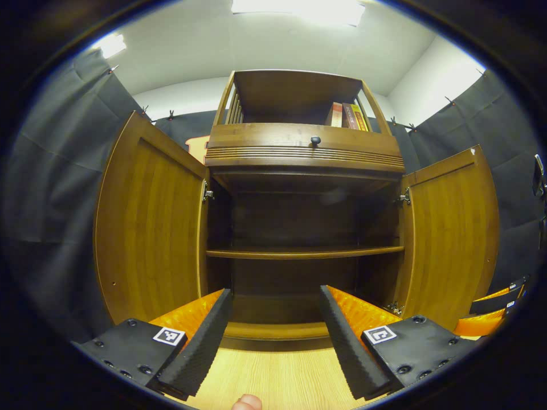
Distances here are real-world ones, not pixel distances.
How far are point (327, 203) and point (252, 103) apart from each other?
2.082ft

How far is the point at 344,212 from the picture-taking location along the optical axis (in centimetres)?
72.9

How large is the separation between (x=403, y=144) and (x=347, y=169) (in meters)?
0.896

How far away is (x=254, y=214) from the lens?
700 millimetres

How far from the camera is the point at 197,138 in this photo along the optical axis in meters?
0.960

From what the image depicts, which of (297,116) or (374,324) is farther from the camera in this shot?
(297,116)

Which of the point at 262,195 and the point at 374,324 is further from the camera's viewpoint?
the point at 262,195

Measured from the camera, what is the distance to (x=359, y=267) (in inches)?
26.78

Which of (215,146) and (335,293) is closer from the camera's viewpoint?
(335,293)

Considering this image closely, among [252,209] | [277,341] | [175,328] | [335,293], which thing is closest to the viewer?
[175,328]

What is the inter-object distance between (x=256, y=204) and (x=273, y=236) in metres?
0.155

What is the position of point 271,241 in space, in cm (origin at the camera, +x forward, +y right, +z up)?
(69.9, -0.8, -16.3)

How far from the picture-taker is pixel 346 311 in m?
0.102

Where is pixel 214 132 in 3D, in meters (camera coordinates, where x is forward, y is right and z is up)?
(0.461, -0.167, 0.232)

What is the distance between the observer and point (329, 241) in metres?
0.718

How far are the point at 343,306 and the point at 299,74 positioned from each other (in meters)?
0.825

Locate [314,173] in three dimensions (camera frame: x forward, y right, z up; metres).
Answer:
(0.458, 0.106, 0.092)

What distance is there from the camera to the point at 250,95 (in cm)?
69.4

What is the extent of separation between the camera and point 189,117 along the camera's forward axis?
978mm

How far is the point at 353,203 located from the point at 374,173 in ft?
1.010

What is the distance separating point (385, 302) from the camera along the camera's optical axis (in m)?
0.441

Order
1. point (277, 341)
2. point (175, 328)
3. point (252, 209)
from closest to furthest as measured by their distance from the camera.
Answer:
point (175, 328)
point (277, 341)
point (252, 209)

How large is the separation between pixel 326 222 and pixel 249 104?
72.1 cm
